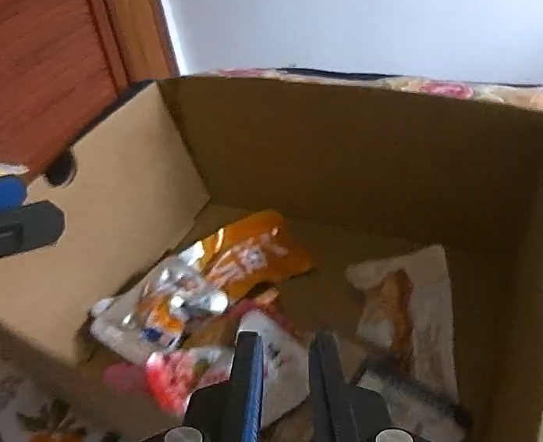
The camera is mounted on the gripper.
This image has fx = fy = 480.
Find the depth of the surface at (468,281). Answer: 12.4 inches
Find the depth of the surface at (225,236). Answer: 14.4 inches
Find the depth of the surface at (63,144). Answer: 40.2 inches
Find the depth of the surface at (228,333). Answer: 11.4 inches
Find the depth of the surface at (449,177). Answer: 12.1 inches
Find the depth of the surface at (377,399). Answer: 3.6 inches
